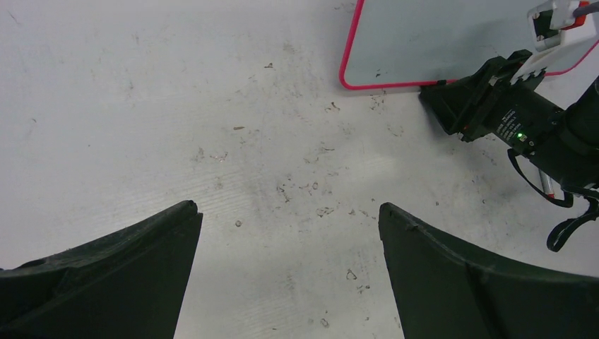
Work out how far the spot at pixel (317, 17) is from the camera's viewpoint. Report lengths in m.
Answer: 0.418 m.
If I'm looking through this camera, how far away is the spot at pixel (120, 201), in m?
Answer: 0.309 m.
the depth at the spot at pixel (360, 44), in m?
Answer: 0.341 m.
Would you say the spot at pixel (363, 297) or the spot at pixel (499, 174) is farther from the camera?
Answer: The spot at pixel (499, 174).
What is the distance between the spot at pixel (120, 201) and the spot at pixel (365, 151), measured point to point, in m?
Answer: 0.286 m.
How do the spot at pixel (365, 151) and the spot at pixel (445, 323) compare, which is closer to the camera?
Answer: The spot at pixel (445, 323).
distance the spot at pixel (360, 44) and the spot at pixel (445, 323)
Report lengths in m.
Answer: 0.322 m.
